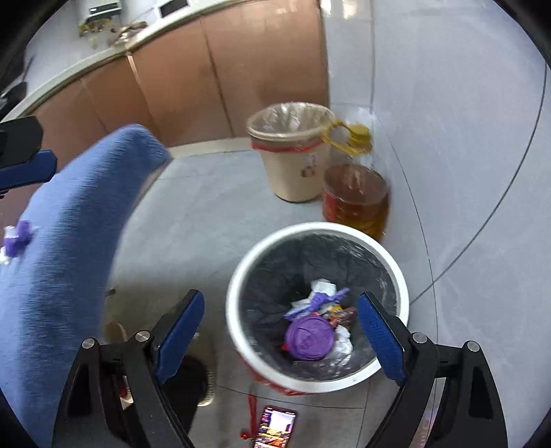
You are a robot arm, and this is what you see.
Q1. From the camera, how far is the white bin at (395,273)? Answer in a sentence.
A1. From the lens, the white bin at (395,273) is about 0.27 metres away.

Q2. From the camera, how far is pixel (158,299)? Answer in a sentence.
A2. From the lens, pixel (158,299) is about 0.58 metres away.

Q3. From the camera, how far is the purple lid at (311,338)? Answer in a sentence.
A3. From the lens, the purple lid at (311,338) is about 0.32 metres away.

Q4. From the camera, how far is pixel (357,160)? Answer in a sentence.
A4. From the lens, pixel (357,160) is about 0.41 metres away.

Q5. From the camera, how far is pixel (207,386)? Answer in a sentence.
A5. From the lens, pixel (207,386) is about 0.39 metres away.

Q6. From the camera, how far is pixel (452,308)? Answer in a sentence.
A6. From the lens, pixel (452,308) is about 0.16 metres away.

